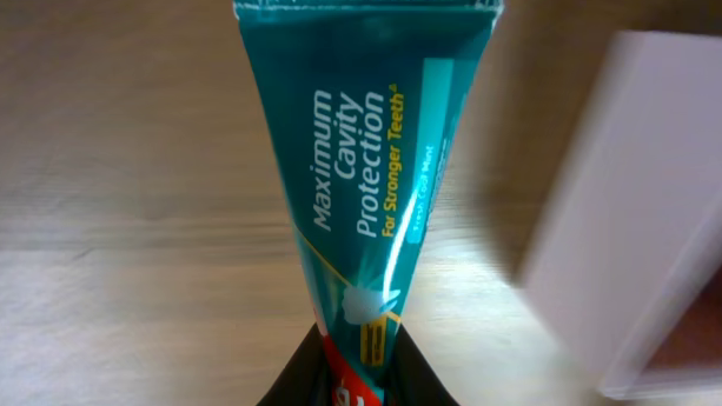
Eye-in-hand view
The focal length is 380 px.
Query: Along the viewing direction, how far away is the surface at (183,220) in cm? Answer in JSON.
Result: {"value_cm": 21.1}
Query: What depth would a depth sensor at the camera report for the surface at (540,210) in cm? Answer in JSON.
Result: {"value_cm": 26.2}
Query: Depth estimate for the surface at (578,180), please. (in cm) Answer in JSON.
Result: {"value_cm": 24.3}
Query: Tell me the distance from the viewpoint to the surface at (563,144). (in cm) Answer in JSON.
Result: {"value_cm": 24.0}
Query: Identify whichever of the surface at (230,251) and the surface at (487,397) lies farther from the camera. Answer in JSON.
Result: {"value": "surface at (487,397)"}
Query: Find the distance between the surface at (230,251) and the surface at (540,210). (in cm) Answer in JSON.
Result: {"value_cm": 20.5}
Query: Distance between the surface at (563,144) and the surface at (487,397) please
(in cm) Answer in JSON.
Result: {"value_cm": 25.1}
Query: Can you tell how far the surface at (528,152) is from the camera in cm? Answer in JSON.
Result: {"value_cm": 23.8}
